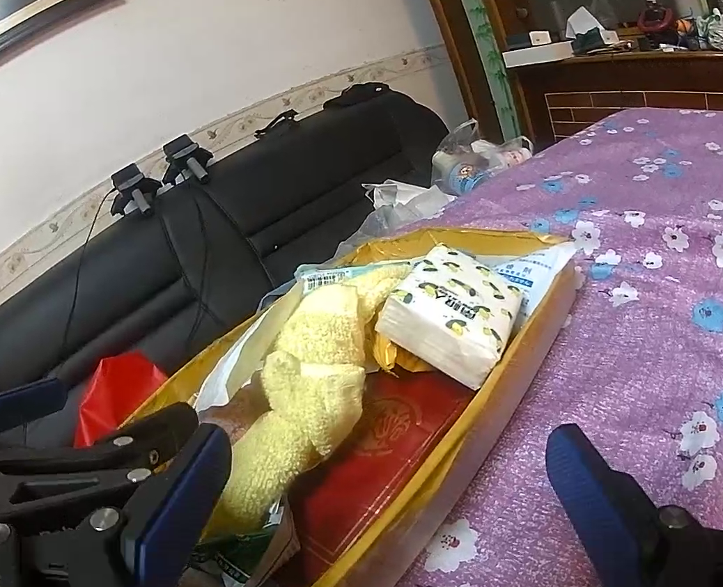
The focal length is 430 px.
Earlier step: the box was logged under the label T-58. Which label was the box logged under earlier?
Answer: T-58
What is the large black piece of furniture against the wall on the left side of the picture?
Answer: A sofa
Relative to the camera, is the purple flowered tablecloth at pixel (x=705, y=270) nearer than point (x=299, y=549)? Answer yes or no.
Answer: no
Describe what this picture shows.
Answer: Two gripper fingers reach toward an open box of household items on a purple floral cloth, with a black sofa behind it.
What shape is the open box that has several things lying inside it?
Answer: Rectangular
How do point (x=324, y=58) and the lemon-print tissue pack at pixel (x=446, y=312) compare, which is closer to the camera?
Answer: lemon-print tissue pack at pixel (x=446, y=312)
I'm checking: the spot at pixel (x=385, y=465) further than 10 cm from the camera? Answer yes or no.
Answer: yes
